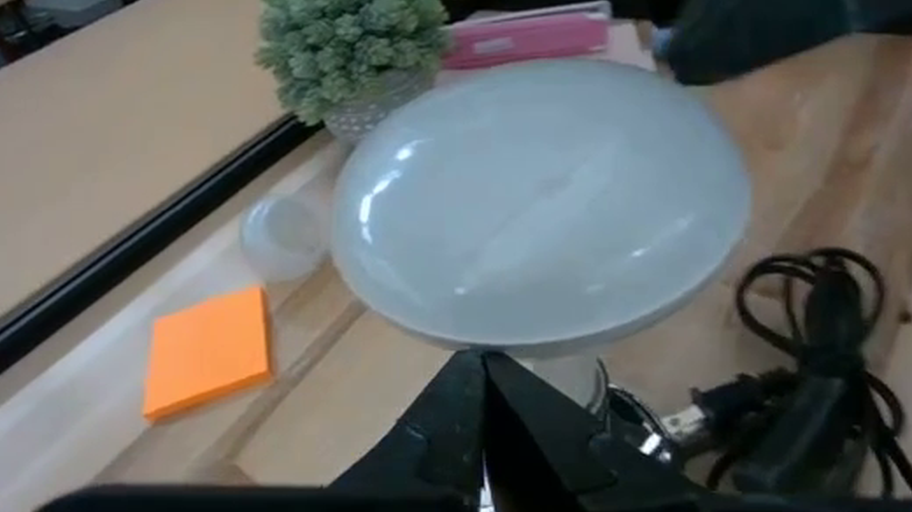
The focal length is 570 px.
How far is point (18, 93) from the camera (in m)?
0.844
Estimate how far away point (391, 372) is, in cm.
30.8
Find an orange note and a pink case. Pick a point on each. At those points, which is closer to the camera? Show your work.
Orange note: at (209, 353), depth ≈ 33.9 cm
Pink case: at (498, 42), depth ≈ 49.7 cm
Depths: 33.9 < 49.7
Answer: orange note
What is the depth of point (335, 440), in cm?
28.5
